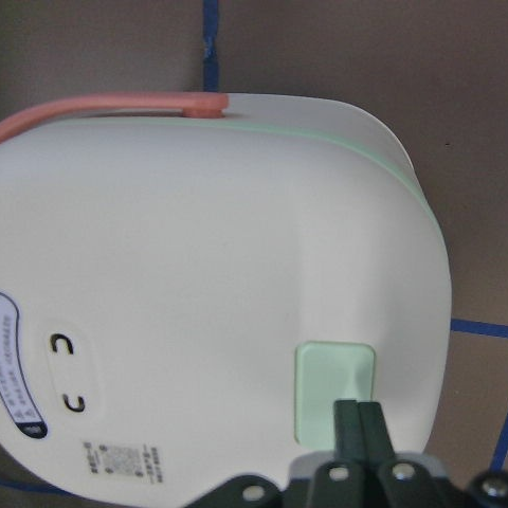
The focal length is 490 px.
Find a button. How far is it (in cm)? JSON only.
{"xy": [333, 370], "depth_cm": 15.9}
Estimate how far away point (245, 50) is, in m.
0.298
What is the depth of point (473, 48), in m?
0.283
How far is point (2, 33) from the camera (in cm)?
31.0
